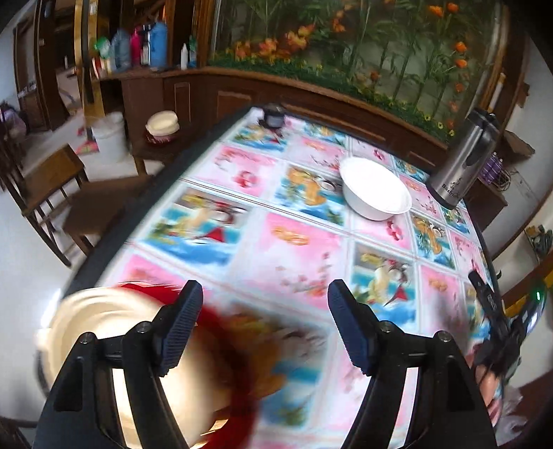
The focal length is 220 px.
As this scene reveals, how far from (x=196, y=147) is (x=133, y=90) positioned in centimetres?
125.9

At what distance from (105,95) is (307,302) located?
2.133m

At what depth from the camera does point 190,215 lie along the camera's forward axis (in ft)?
1.004

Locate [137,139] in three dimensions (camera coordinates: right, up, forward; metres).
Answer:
(-1.057, 0.661, 1.340)

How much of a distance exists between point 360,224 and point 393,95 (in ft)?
3.819

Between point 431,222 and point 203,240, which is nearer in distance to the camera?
point 203,240

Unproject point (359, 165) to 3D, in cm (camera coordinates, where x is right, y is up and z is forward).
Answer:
(16.8, 11.7, 40.6)

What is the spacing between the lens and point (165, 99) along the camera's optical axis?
1.100m

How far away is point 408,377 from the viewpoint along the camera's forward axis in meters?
0.200

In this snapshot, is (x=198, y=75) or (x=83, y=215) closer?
(x=83, y=215)

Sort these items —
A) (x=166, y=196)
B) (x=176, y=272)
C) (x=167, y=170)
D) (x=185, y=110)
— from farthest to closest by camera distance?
(x=185, y=110) → (x=167, y=170) → (x=166, y=196) → (x=176, y=272)

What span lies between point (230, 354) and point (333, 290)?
6.24 inches

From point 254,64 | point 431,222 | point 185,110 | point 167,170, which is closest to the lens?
point 167,170

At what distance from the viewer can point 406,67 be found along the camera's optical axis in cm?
86.5

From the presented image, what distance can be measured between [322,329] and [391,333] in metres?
0.187

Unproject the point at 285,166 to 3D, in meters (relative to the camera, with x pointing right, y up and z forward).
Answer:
(0.019, 0.115, 0.427)

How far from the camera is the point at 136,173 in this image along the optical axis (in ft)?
4.556

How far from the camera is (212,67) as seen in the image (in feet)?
3.526

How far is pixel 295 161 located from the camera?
44.9 centimetres

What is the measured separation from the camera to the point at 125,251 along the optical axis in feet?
0.797

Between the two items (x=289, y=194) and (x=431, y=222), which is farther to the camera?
(x=431, y=222)

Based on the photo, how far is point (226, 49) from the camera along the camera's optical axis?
3.340 ft

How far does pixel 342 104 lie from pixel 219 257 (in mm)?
1178
